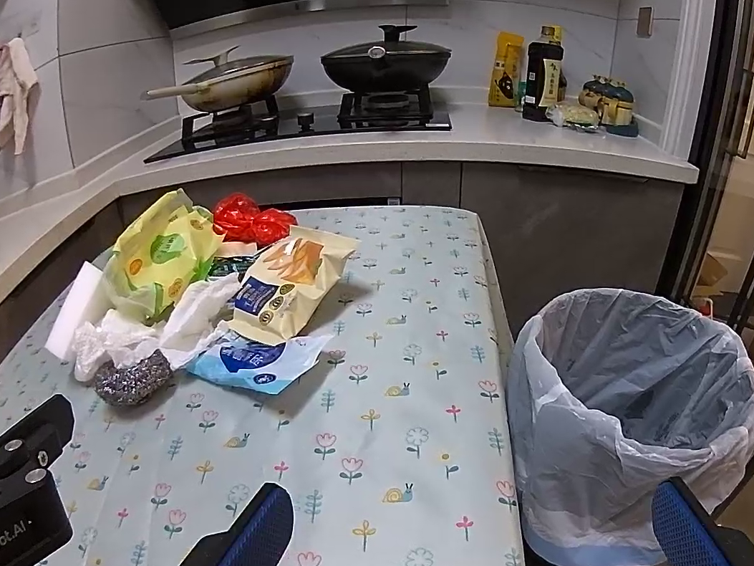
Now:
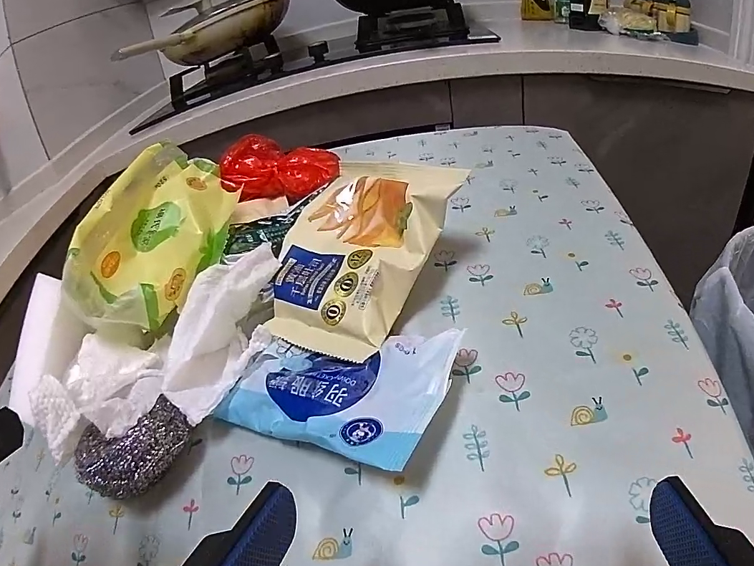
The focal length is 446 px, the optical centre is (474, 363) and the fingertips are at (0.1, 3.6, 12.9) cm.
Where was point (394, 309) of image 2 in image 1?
[302, 321]
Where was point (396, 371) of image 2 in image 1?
[292, 353]
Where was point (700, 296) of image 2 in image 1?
[519, 336]
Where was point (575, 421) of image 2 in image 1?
[388, 393]
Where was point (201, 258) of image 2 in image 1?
[193, 275]
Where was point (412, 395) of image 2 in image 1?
[296, 365]
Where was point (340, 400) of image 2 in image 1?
[258, 362]
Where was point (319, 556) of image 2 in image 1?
[227, 445]
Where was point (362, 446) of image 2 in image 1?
[262, 384]
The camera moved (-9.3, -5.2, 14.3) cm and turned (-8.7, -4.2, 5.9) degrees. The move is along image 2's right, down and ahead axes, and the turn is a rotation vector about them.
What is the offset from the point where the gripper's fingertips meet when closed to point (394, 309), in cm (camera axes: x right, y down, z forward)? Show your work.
In image 1: (302, 321)
Lens distortion: too large to triangulate
Depth by eye ≈ 24.8 cm
Right of the camera = (x - centre x) · depth / focal length = (394 - 474) · 24.8 / 446 = -4.4 cm
Down from the camera = (y - centre y) · depth / focal length = (309 - 363) · 24.8 / 446 = -3.0 cm
Offset = (right, down, depth) - fingertips = (-4.4, -3.0, 24.8) - (0.1, 3.6, 12.9) = (-4.5, -6.6, 11.9) cm
Between the fingers? no
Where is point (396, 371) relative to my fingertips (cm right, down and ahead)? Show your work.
In image 1: (292, 353)
Lens distortion: too large to triangulate
Depth by eye ≈ 21.4 cm
Right of the camera = (x - centre x) · depth / focal length = (396 - 474) · 21.4 / 446 = -3.7 cm
Down from the camera = (y - centre y) · depth / focal length = (371 - 363) · 21.4 / 446 = 0.4 cm
Offset = (right, down, depth) - fingertips = (-3.7, 0.4, 21.4) - (0.1, 3.6, 12.9) = (-3.8, -3.2, 8.5) cm
Between the fingers? no
